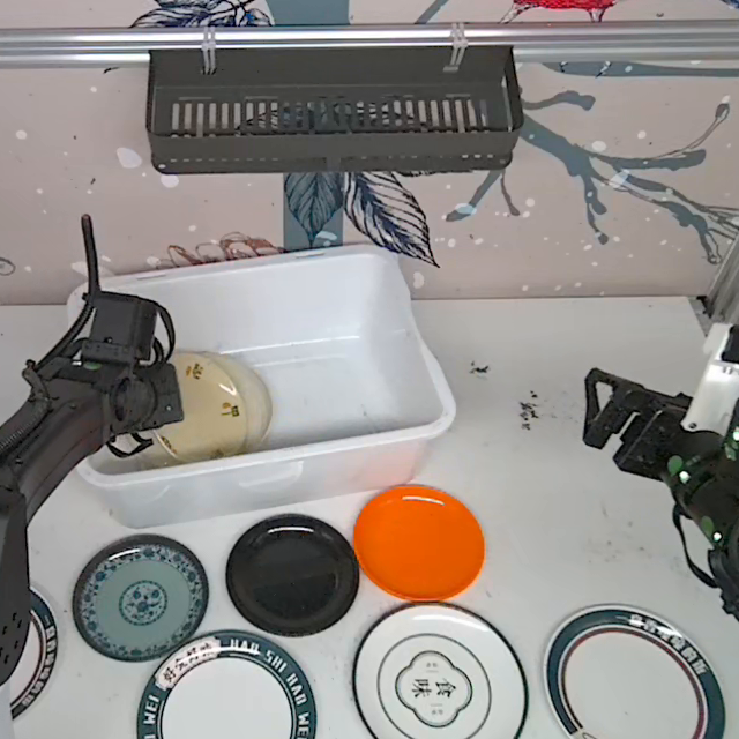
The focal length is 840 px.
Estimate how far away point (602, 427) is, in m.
0.701
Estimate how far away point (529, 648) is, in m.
0.901
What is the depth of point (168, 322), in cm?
83.5
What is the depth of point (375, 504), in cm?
101.5
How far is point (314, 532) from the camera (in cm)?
96.2
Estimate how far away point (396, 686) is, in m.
0.875
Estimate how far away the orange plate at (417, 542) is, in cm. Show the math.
Endpoints: (370, 494), (464, 589)
True span: about 15.5 cm
Span in the image = sqrt((464 - 370)^2 + (589 - 494)^2) = 134 px
Distance from the camera = focal length * true span / span in the image = 840 * 15.5 / 134 = 97.2 cm
